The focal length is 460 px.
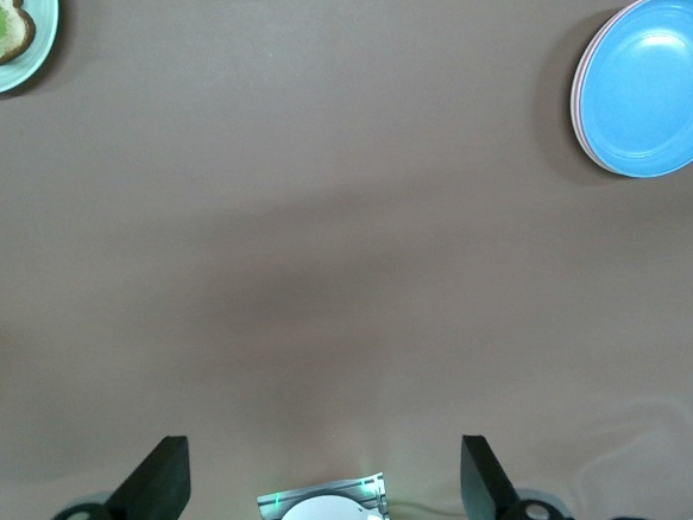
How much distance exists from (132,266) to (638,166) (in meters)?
0.636

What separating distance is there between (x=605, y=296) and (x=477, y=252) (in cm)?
21.1

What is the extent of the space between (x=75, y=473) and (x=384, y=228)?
54.5 cm

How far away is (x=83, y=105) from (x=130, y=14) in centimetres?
10.5

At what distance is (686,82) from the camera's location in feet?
1.811

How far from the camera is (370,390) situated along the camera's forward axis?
0.645 metres

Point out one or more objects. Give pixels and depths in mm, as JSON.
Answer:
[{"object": "pink plate", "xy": [577, 102], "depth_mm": 532}]

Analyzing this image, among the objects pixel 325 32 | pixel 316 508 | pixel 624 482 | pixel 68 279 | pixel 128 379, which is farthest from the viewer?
pixel 624 482

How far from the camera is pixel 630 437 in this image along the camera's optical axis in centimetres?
73.1

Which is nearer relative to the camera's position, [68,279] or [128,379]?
[68,279]

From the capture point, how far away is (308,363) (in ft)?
2.036

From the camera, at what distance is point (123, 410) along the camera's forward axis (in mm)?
612

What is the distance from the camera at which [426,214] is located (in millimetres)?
573

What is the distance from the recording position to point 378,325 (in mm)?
614

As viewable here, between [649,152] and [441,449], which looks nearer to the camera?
[649,152]

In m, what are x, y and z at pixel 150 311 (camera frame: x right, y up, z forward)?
(-0.243, -0.064, 0.573)

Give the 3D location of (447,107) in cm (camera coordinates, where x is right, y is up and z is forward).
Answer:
(11.7, 17.7, 53.5)

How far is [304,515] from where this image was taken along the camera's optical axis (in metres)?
0.672
